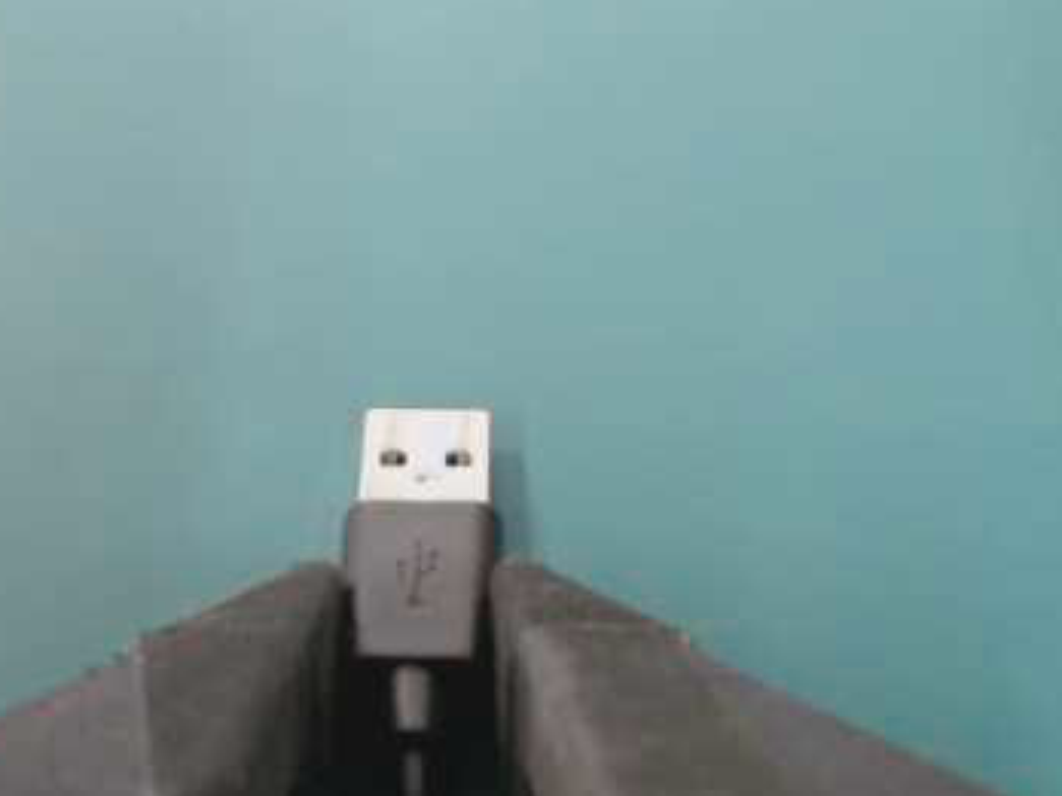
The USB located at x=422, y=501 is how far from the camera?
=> Somewhere near 17.2 centimetres.
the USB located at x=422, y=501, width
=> Close to 1.2 centimetres.
